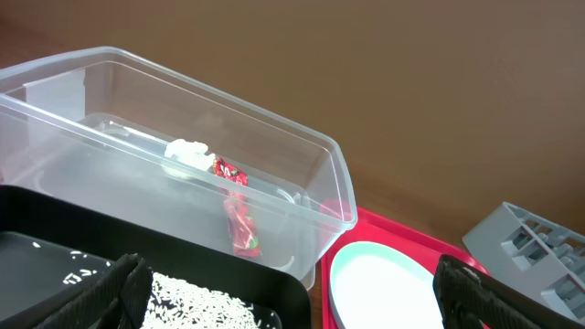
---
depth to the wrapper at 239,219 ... 0.255 m
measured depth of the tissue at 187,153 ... 0.346 m
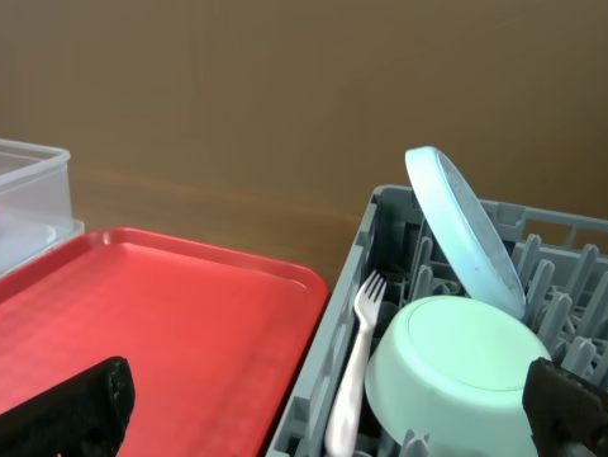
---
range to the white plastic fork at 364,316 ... 0.316 m
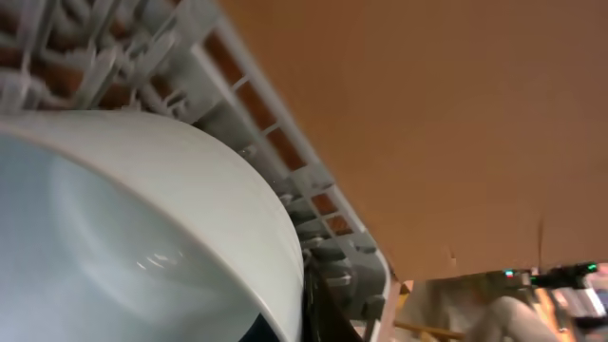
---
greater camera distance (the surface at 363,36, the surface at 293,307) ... The surface at 363,36
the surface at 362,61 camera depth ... 0.371 m
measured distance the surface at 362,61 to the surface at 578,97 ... 0.223 m
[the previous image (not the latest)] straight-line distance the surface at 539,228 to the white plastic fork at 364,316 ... 0.254 m
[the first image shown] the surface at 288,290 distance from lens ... 0.262 m
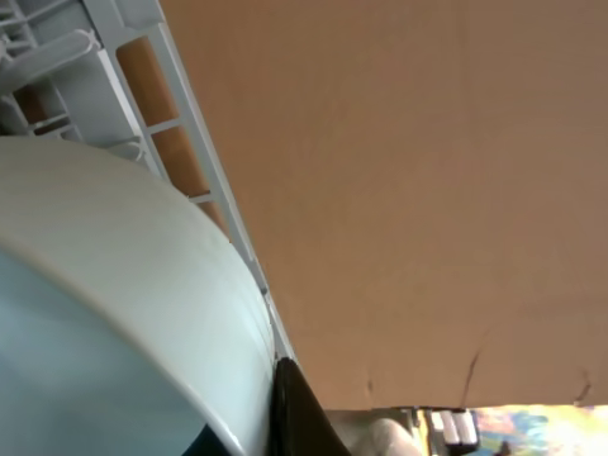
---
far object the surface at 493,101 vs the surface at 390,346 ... The surface at 390,346
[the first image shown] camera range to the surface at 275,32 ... 0.526 m
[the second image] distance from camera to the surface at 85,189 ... 0.654 m
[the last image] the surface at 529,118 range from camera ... 0.345 m
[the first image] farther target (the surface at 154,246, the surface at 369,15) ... The surface at 369,15
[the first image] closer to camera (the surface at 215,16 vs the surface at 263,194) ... The surface at 263,194
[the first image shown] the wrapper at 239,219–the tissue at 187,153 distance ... 0.134 m
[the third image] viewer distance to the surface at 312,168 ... 0.319 m
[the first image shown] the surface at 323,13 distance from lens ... 0.509 m
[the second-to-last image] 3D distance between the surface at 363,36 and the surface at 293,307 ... 0.348 m
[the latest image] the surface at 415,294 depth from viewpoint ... 0.448 m
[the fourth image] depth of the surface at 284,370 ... 0.083 m
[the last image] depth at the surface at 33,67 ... 0.185 m
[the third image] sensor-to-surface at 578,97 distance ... 0.309 m
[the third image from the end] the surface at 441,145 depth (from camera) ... 0.561 m
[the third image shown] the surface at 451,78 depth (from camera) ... 0.344 m
